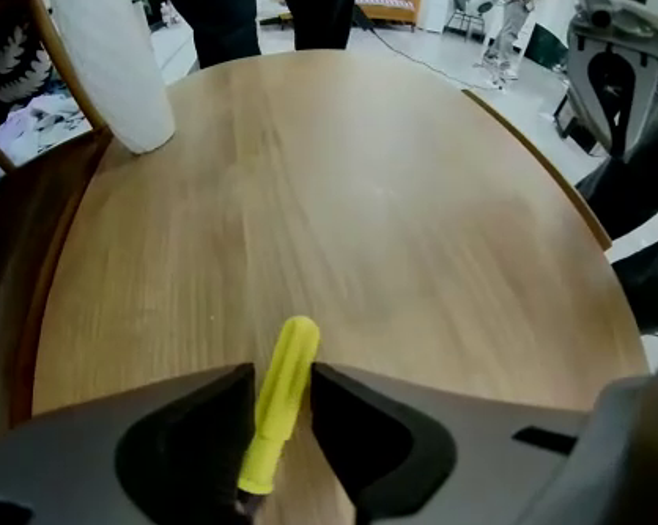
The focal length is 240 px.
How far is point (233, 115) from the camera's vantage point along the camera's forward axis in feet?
0.745

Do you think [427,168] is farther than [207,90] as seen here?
No

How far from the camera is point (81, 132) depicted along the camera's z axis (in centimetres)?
35.4

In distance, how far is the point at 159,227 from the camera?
149 millimetres

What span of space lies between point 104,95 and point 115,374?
0.227 meters

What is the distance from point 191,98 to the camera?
25.2cm

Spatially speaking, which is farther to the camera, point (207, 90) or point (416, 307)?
point (207, 90)

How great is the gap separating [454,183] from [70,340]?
12.66 inches

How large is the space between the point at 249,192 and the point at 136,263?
100mm

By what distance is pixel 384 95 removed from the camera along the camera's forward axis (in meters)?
0.270

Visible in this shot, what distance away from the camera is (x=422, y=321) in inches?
5.36

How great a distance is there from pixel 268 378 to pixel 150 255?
11.7 cm

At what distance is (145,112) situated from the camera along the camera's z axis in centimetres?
15.9

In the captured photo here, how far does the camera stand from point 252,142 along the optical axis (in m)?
0.203

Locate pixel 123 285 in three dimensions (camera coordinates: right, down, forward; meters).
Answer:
(-0.137, 0.017, 0.125)

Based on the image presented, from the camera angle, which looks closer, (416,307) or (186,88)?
(416,307)

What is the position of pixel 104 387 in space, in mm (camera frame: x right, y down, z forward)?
(-128, 78, 94)
